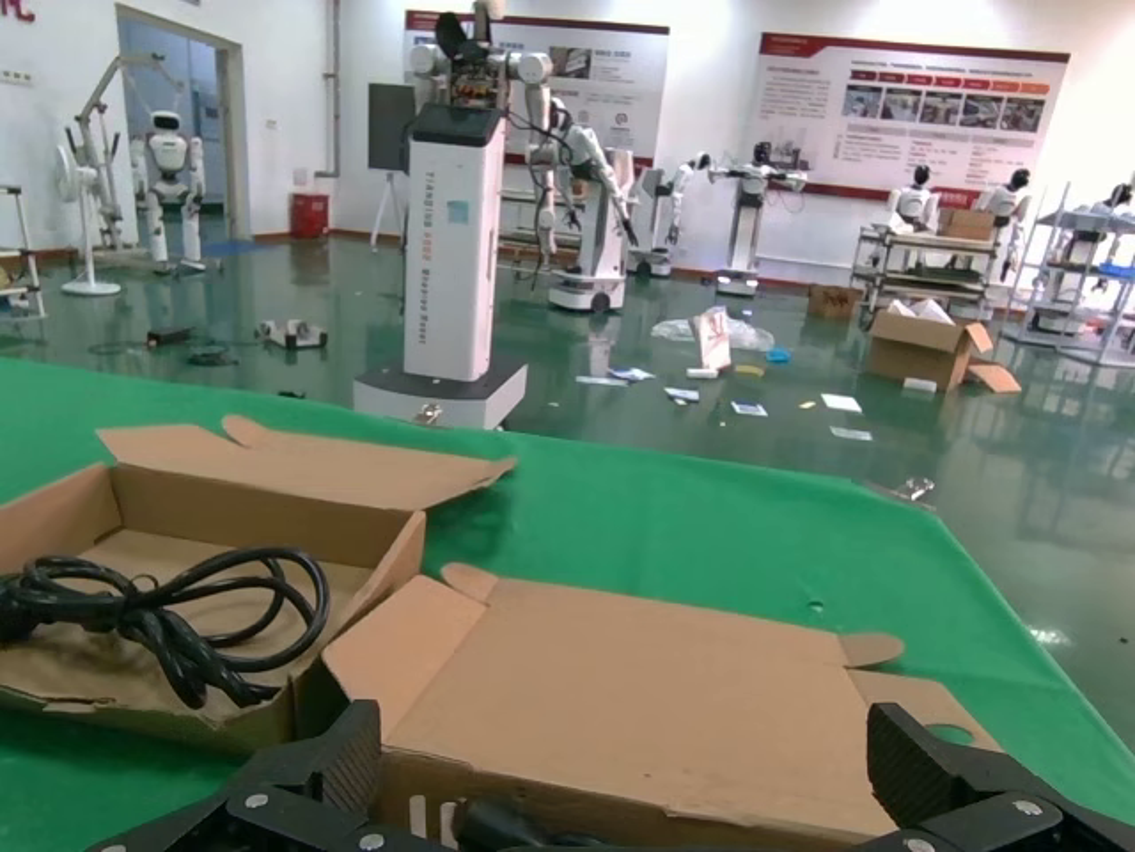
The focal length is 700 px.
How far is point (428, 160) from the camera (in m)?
2.415
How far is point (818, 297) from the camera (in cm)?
638.4
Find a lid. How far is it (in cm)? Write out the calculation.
Position in the image: (325, 469)
Edge pixels: (103, 431), (477, 488)
Apparent span = sqrt((477 - 103)**2 + (488 - 431)**2) = 378 px
Physical span ~ 30.5 cm
Depth = focal length * physical span / apparent span = 700 * 30.5 / 378 = 56.5 cm
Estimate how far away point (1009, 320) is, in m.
5.978
